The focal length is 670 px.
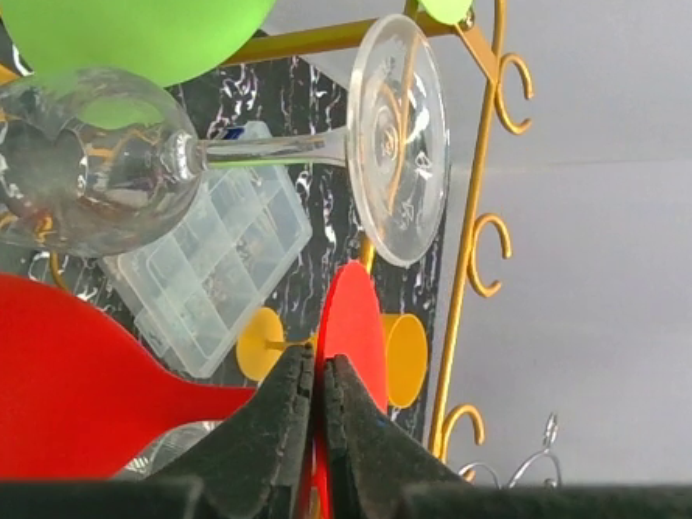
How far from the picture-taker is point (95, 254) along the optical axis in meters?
0.25

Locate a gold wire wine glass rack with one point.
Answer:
(479, 132)

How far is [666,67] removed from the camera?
2.279 ft

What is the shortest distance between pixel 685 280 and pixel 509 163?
12.02 inches

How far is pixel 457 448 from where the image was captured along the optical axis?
102.1cm

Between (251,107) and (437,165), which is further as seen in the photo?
(251,107)

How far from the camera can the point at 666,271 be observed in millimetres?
915

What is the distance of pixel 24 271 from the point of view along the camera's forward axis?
0.46m

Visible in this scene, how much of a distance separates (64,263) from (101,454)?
0.36m

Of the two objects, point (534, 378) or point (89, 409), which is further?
point (534, 378)

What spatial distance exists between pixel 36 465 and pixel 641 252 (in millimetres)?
917

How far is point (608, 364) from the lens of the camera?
931 mm

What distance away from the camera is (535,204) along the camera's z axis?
1032mm

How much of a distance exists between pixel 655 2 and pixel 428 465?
0.61 meters

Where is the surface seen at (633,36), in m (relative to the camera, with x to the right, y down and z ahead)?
(0.269, -0.209, 0.641)

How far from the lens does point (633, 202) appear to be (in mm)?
958

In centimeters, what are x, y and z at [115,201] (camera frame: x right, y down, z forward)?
(-7.8, -2.0, 22.6)

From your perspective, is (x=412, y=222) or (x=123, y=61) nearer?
(x=412, y=222)
